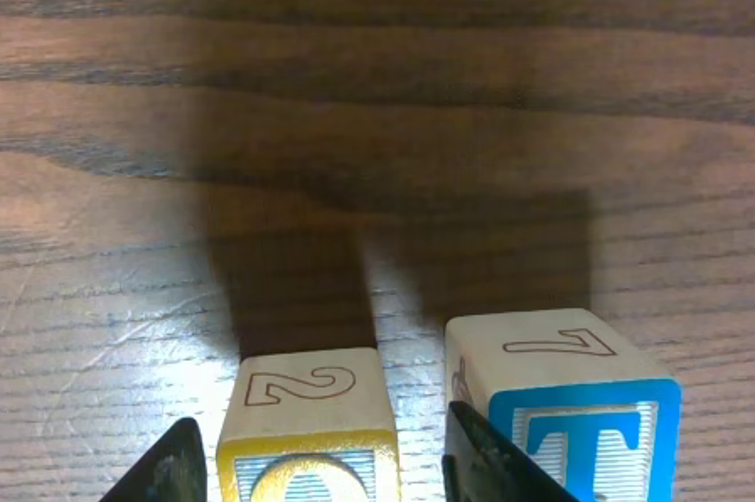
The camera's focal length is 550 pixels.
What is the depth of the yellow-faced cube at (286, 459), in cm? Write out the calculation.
Real span ~ 2.7 cm
Edges: (217, 463), (396, 454)
Span in pixels = sqrt((396 - 217)**2 + (463 - 454)**2) = 179 px
Distance = focal length * real span / span in pixels = 550 * 2.7 / 179 = 8.3 cm
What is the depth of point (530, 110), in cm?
10.1
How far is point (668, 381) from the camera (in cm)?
8.3
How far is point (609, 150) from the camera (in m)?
0.103
